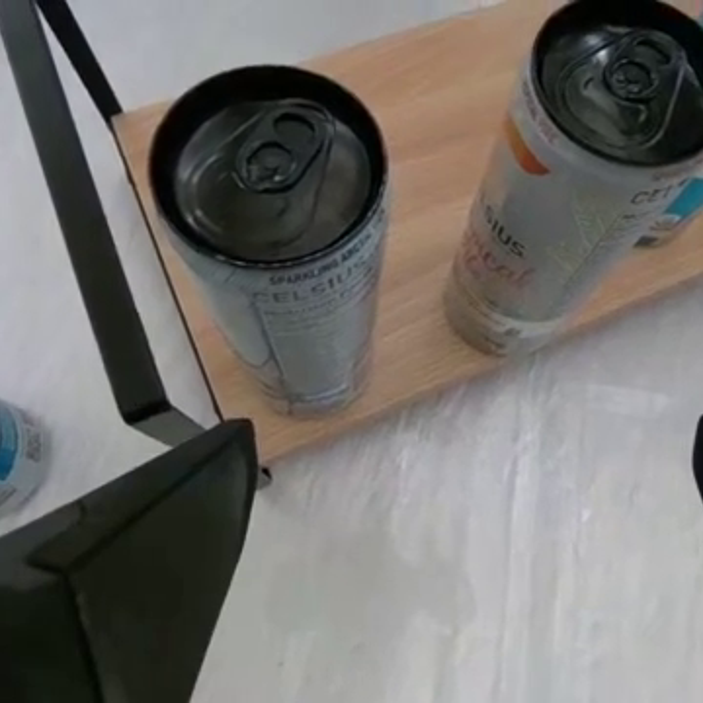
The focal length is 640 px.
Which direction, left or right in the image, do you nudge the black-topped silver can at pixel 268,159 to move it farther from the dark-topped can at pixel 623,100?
left

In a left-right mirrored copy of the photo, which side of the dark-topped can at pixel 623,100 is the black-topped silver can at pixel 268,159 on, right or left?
right

